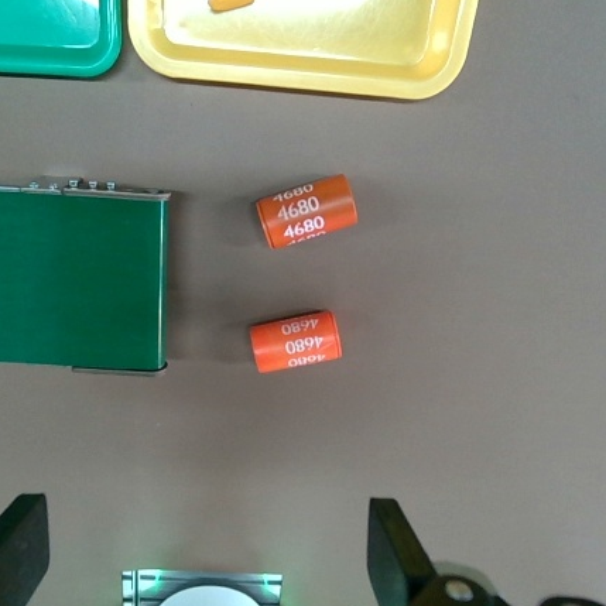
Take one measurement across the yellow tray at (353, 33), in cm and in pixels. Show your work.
Actual size ≈ 26.3 cm
Edge pixels: (132, 34), (469, 34)
Size in pixels = 469 - 132 = 337 px
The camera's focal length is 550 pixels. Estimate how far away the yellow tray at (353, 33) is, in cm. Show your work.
Distance = focal length · actual size / size in pixels = 550 · 26.3 / 337 = 42.9 cm
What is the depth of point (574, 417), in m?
0.593
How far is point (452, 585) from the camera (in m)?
0.105
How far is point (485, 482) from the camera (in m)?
0.625
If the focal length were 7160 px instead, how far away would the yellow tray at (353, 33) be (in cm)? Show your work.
Distance = focal length · actual size / size in pixels = 7160 · 26.3 / 337 = 558.8 cm
